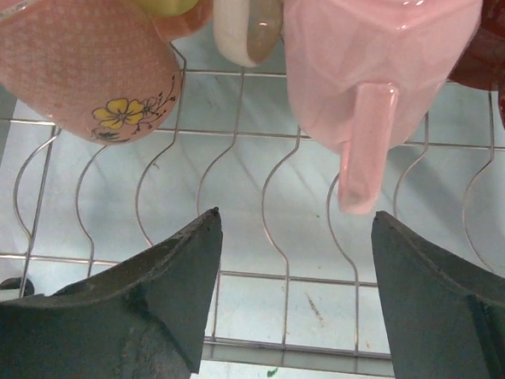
Q1. Which side of the image centre has room free of the pink mug at x=381, y=23, left or right?
A1. left

Q2. A card covers exactly one half of the image, left or right. Which half must it be if the pink mug at x=381, y=23 is showing?
A2. left

